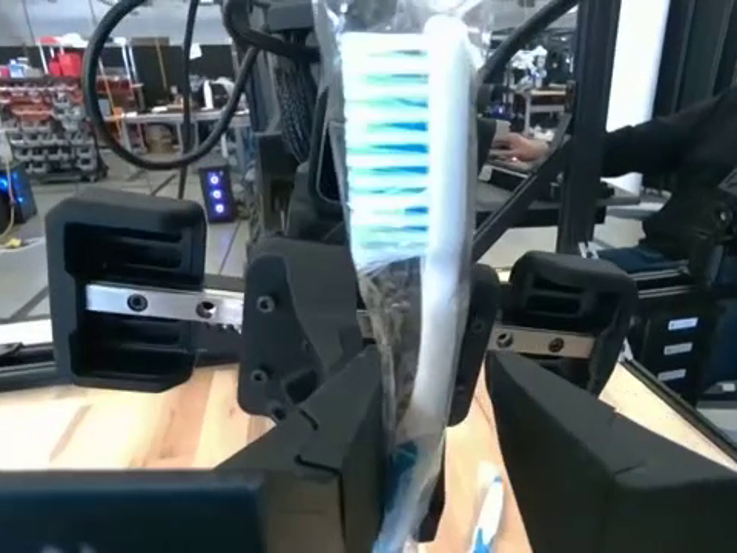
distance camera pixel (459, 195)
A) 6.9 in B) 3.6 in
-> B
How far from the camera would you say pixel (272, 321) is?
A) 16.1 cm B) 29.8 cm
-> A
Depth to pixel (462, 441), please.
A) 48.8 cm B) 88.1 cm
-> A
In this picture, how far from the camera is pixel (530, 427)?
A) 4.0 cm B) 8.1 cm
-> B
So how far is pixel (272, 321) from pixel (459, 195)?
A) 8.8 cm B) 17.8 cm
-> A
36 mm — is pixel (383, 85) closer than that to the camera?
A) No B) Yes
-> A
